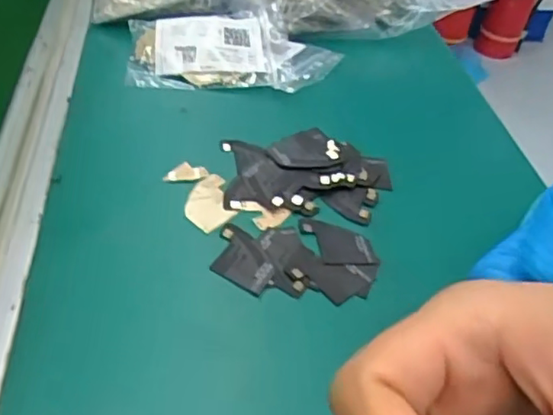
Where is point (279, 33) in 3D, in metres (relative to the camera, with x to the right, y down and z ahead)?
(0.002, -0.132, 0.451)

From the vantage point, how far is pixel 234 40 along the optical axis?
446 millimetres

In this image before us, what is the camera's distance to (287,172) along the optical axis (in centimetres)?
36.4

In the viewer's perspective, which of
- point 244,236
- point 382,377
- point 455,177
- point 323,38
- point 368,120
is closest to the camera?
point 382,377

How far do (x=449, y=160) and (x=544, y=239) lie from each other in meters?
0.132

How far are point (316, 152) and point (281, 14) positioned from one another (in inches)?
5.96

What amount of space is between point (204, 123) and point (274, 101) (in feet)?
0.182

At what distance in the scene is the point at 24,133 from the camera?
0.364 metres

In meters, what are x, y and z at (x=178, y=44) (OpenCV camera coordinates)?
(-0.073, -0.120, 0.435)

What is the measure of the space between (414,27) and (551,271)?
30.8 centimetres

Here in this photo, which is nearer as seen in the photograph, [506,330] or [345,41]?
[506,330]

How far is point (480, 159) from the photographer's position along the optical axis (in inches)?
15.32

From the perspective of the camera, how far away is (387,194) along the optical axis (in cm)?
36.6

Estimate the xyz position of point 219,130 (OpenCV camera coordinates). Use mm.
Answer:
(-37, -50, 387)

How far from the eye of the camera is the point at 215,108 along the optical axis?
40.8 cm

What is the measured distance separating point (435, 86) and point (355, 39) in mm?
88

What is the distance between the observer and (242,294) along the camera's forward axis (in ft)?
0.992

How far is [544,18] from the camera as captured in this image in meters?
2.109

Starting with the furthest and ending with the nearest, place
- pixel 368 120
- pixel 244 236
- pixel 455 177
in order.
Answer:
pixel 368 120 > pixel 455 177 > pixel 244 236

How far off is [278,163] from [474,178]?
117mm

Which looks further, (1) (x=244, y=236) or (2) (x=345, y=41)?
(2) (x=345, y=41)

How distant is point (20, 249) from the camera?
11.76 inches

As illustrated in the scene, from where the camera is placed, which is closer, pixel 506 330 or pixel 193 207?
pixel 506 330
